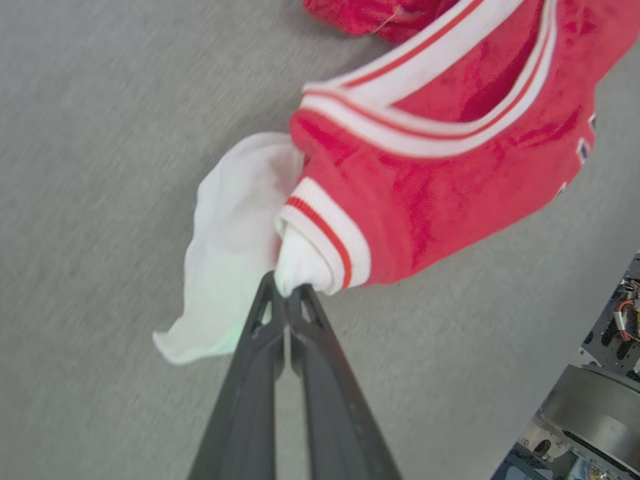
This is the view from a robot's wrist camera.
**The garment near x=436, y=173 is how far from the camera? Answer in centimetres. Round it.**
approximately 18 centimetres

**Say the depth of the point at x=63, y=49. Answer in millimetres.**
approximately 188 millimetres

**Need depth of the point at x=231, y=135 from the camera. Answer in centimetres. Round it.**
approximately 21 centimetres

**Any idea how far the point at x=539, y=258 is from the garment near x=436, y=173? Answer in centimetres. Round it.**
approximately 16 centimetres

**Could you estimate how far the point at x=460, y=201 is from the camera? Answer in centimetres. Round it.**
approximately 19 centimetres

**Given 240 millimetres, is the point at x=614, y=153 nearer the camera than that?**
no

